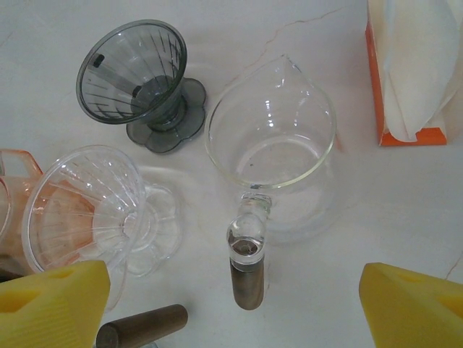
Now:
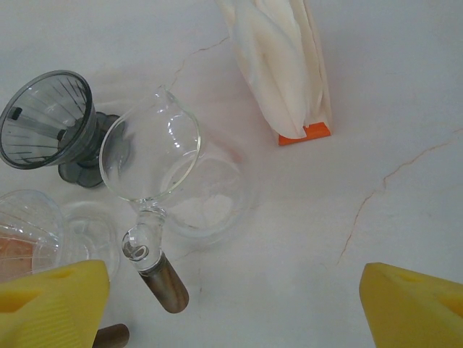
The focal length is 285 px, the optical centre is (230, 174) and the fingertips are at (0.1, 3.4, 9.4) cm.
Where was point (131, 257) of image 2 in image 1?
[234, 249]
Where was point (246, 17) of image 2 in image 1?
out of view
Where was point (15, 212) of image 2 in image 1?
[88, 167]
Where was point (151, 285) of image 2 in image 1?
[239, 280]
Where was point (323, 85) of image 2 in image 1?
[458, 86]
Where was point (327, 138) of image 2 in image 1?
[440, 147]
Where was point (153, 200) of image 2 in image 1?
[262, 188]
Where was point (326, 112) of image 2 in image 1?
[446, 117]
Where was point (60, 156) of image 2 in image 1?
[144, 116]
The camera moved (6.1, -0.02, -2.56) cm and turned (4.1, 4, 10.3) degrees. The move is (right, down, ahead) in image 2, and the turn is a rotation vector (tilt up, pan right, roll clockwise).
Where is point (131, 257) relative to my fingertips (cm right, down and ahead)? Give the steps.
Same point in image 1: (234, 249)
Lens distortion: small
With the camera's turn undone = (234, 249) rotated by (-4.1, -4, -10.3) degrees = (230, 271)
Parallax in x = 230 - 131 = 99 px
Pixels from centre = 230 - 230 = 0 px
Depth = (focal length × move right - pixels from centre × move ahead) / parallax = (285 × 6.1 - 0 × (-2.56)) / 99 = (1738.5 - 0) / 99 = 1738.5 / 99 = 17.6 cm
Right of the camera = (x - centre x) × depth / focal length = (131 - 230) × 17.6 / 285 = -6.1 cm
Down from the camera = (y - centre y) × depth / focal length = (257 - 174) × 17.6 / 285 = 5.1 cm
Offset = (right, down, depth) - fingertips = (-6.1, 5.1, 17.6) - (0.1, 3.4, 9.4) = (-6.2, 1.7, 8.2) cm
Would closing now pinch that exact spot? no
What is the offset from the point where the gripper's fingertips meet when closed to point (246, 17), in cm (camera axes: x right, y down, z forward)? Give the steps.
Same point in image 1: out of view, so can't triangulate
Depth by eye ≈ 21.8 cm
Right of the camera = (x - centre x) × depth / focal length = (246 - 230) × 21.8 / 285 = 1.2 cm
Down from the camera = (y - centre y) × depth / focal length = (17 - 174) × 21.8 / 285 = -12.0 cm
Offset = (right, down, depth) - fingertips = (1.2, -12.0, 21.8) - (0.1, 3.4, 9.4) = (1.1, -15.4, 12.4) cm
Would closing now pinch that exact spot? no
